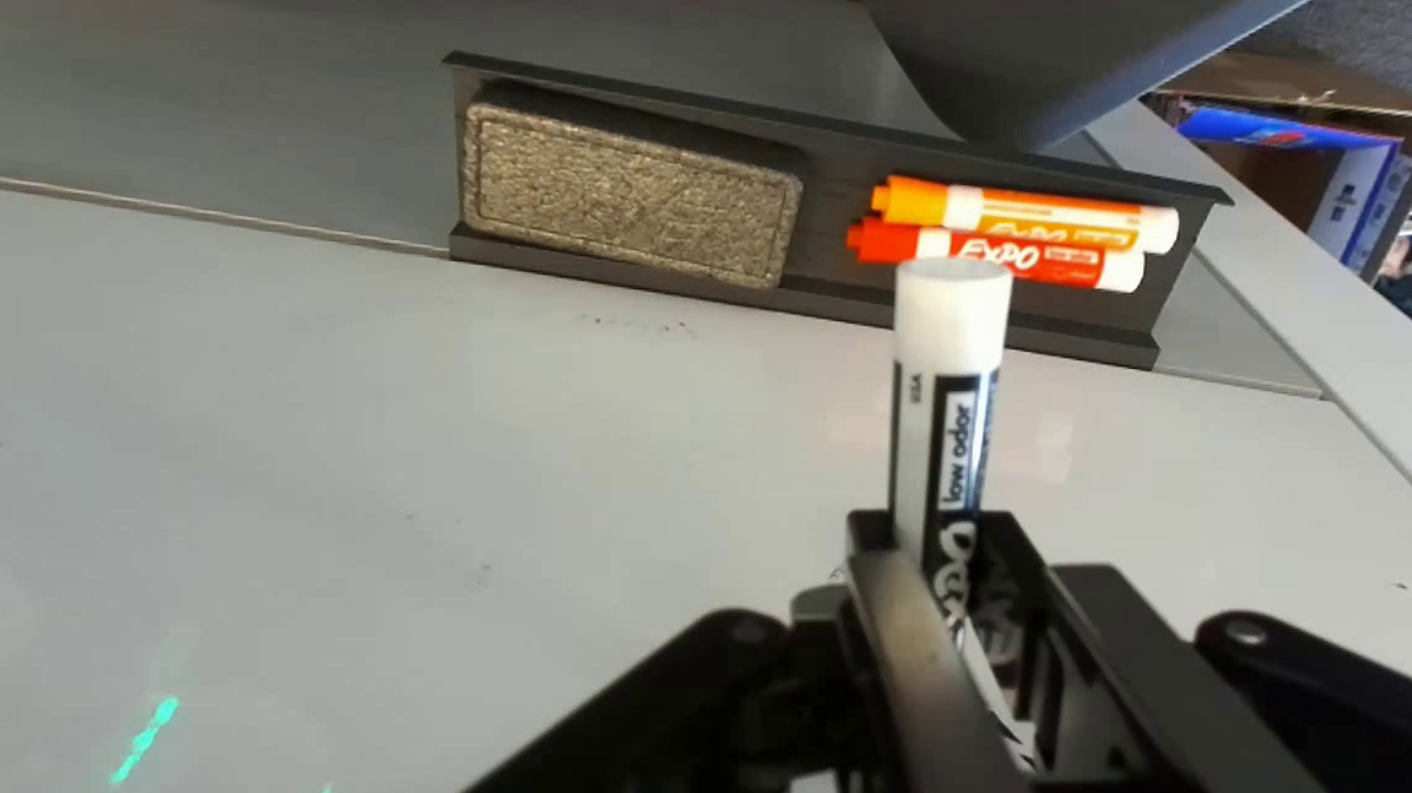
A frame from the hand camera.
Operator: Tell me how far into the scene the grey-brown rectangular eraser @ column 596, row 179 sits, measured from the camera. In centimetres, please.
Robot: 34.2 centimetres
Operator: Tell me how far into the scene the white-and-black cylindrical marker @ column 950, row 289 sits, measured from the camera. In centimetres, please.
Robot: 13.1 centimetres
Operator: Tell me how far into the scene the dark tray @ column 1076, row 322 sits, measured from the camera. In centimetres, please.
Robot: 39.8 centimetres
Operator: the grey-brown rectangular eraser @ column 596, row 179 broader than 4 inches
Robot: no
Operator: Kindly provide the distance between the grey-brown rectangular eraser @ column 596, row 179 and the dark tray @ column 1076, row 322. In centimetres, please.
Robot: 21.4 centimetres
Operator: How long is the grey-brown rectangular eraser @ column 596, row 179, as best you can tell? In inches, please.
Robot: 5.0 inches
